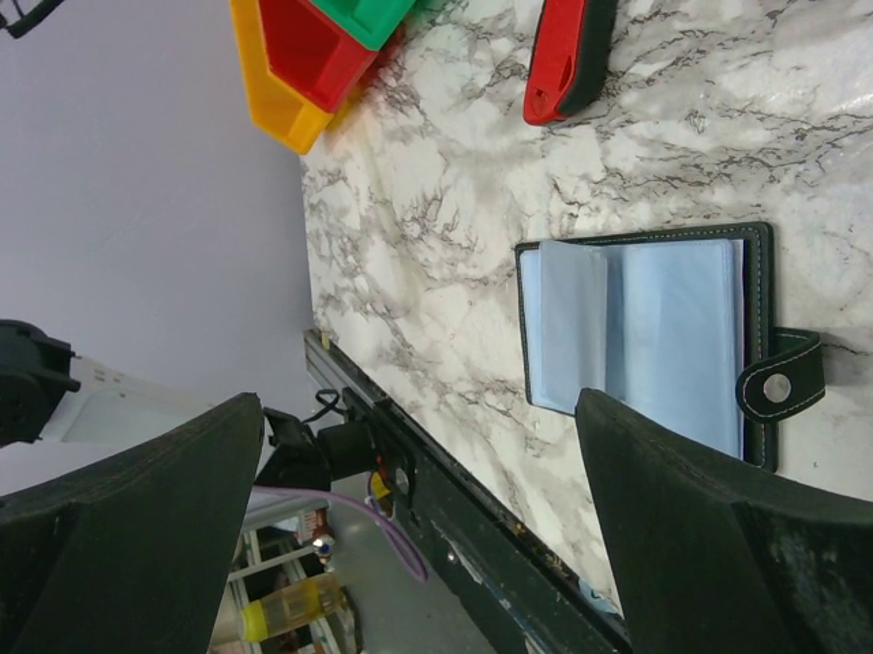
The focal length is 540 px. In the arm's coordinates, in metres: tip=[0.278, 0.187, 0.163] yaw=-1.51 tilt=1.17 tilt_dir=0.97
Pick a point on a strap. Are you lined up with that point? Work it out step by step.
Strap: at (778, 387)
Where the gripper would land if lowered vertically: (730, 331)
Offset right in the picture ≈ 0.028 m
Offset up in the picture ≈ -0.012 m
Picture right, in the arm's axes = (cos(yaw), sin(yaw)) = (cos(-1.51), sin(-1.51)) = (0.061, -0.998)
Picture up, in the arm's axes = (-sin(yaw), cos(yaw)) = (0.998, 0.061)
Move = offset right · picture right + offset up · picture up = 0.028 · (0.061, -0.998) + (-0.012) · (0.998, 0.061) = (-0.010, -0.029) m
Target = tip + move = (0.278, 0.187) + (-0.010, -0.029) = (0.268, 0.158) m
Distance to move = √((-0.010)² + (-0.029)²) = 0.031 m
Lined up (within 0.02 m)? 0.031 ≥ 0.02, so no
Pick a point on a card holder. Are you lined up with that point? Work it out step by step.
Card holder: at (686, 350)
Where the gripper would land if lowered vertically: (730, 331)
Offset right in the picture ≈ -0.020 m
Offset up in the picture ≈ -0.014 m
Picture right, in the arm's axes = (cos(yaw), sin(yaw)) = (cos(-1.51), sin(-1.51)) = (0.061, -0.998)
Picture up, in the arm's axes = (-sin(yaw), cos(yaw)) = (0.998, 0.061)
Move = offset right · picture right + offset up · picture up = -0.020 · (0.061, -0.998) + (-0.014) · (0.998, 0.061) = (-0.015, 0.019) m
Target = tip + move = (0.278, 0.187) + (-0.015, 0.019) = (0.263, 0.206) m
Distance to move = √((-0.015)² + 0.019²) = 0.024 m
Lined up (within 0.02 m)? 0.024 ≥ 0.02, so no
